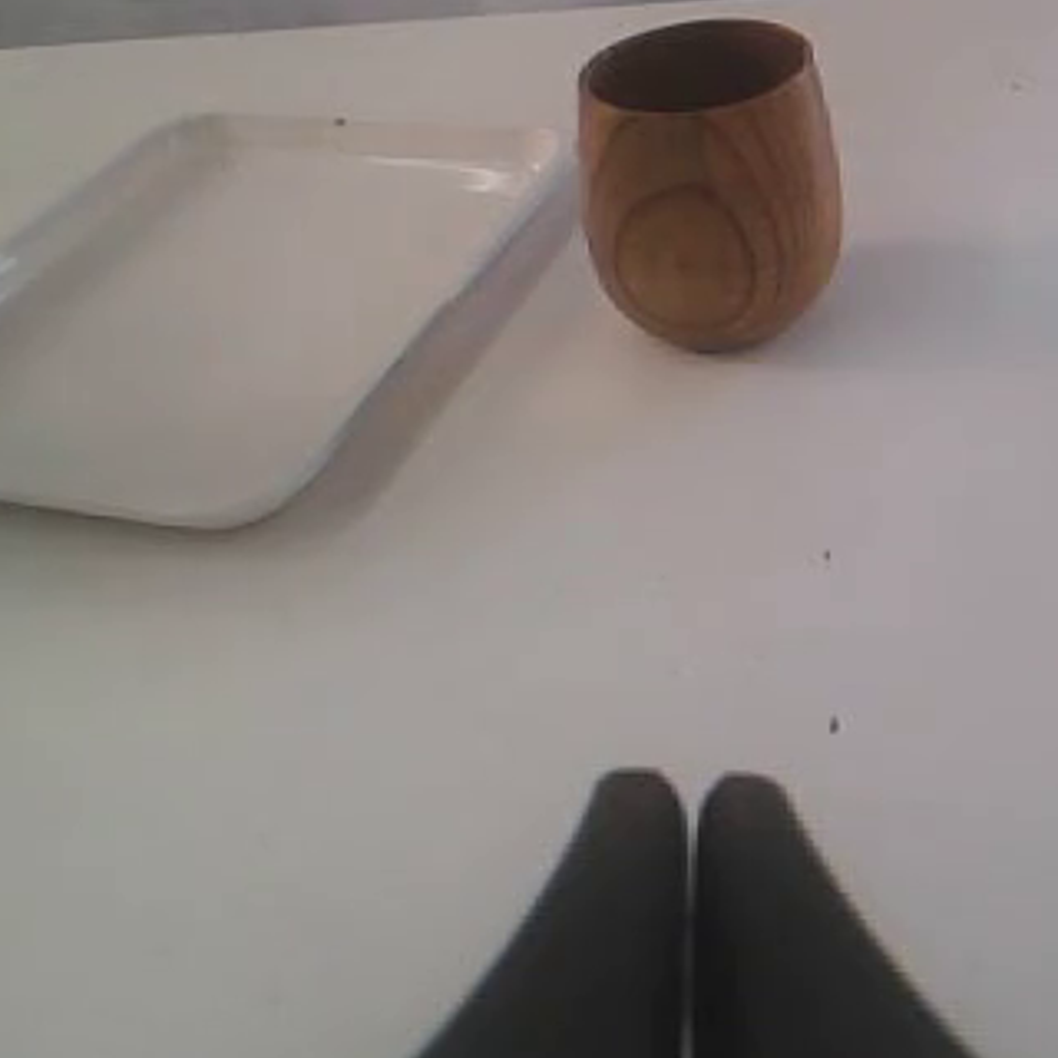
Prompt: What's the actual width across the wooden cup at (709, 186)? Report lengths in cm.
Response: 7.4 cm.

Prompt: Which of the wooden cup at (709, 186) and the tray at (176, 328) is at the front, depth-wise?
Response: The wooden cup.

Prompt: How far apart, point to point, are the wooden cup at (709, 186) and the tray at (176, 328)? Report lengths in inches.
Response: 7.9 in.

